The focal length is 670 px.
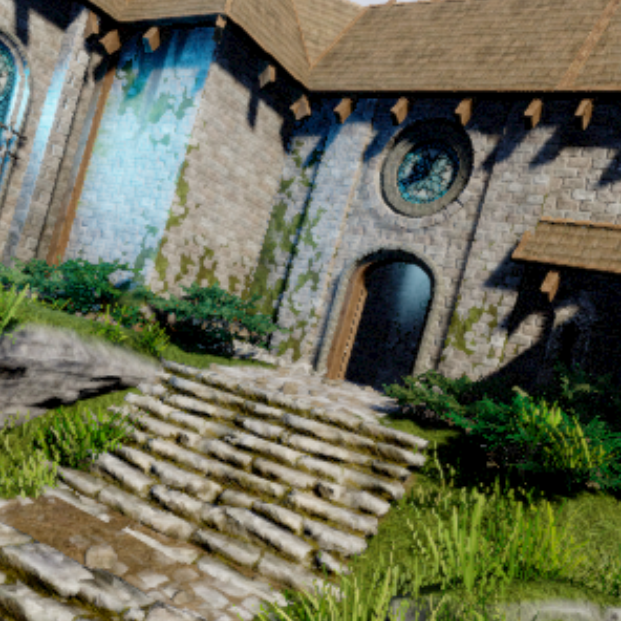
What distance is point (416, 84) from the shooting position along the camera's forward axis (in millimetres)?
13774

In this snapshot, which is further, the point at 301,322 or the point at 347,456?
the point at 301,322

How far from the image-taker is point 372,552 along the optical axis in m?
7.56

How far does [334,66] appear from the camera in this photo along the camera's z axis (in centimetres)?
1549

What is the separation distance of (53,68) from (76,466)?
8845 mm

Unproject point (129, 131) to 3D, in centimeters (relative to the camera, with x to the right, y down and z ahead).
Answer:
(-378, -368, 1399)

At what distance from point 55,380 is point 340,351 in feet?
21.3

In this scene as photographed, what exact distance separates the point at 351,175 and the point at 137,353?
20.6ft

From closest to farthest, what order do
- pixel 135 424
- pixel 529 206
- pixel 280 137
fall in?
pixel 135 424, pixel 529 206, pixel 280 137

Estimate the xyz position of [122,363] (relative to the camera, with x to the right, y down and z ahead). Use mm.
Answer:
(-2839, 819, 9951)

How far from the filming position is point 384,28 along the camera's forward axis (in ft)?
52.7

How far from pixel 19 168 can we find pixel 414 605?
12.0 meters

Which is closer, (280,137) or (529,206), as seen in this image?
(529,206)

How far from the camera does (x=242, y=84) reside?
14.0m

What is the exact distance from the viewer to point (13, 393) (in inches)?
341

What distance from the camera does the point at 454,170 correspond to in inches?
533

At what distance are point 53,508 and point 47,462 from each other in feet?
3.78

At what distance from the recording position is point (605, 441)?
8.12 meters

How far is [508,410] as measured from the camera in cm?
866

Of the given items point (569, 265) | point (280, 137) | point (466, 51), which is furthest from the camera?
point (280, 137)

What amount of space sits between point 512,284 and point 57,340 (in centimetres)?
774

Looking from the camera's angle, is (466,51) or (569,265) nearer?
(569,265)

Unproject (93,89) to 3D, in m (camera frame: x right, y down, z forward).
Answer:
(-4.69, -4.72, 14.53)
